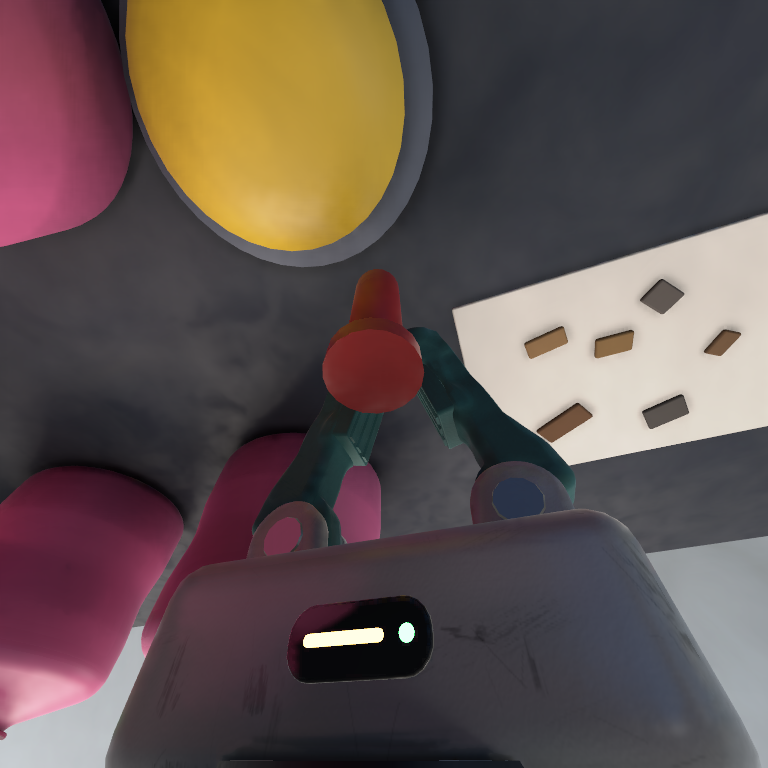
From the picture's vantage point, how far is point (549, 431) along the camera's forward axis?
0.664 feet

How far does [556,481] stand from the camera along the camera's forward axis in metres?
0.062

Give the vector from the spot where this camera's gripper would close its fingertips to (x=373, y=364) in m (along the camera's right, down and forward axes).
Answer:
(-0.007, 0.005, -0.047)

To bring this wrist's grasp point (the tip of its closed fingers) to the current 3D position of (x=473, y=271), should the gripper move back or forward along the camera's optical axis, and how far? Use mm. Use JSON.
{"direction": "forward", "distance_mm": 27}

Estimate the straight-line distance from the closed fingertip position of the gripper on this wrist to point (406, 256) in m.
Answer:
0.053

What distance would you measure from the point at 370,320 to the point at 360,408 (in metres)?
0.023

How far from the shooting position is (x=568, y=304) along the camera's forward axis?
0.514 feet

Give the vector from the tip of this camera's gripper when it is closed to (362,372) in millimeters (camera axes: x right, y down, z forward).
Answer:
(-9, 7, -46)

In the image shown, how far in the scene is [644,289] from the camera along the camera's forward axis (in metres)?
0.152

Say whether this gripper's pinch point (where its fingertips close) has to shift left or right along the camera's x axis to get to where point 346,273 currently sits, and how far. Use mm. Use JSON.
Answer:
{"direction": "left", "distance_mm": 22}

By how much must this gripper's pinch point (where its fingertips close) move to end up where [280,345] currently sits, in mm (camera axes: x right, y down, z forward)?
(-59, -11, 50)

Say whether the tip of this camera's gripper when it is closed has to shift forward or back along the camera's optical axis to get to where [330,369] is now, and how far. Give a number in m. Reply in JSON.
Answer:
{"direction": "back", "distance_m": 0.047}

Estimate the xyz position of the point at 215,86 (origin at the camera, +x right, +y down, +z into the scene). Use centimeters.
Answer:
(-4.6, -8.1, 8.9)

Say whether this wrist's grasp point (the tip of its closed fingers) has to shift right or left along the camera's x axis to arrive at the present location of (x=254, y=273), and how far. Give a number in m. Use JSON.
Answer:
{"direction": "left", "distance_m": 0.064}

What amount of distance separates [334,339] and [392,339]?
1.4cm

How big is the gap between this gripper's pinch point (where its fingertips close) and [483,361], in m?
0.073

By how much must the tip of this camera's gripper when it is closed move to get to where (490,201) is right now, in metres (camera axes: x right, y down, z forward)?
(0.039, -0.065, 0.010)

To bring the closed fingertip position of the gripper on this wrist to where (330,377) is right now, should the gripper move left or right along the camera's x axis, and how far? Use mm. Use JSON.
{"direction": "left", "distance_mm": 17}

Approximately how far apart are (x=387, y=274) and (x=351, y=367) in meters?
0.054

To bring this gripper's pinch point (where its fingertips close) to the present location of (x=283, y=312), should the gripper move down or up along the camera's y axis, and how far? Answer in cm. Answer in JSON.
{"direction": "up", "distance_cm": 2.6}
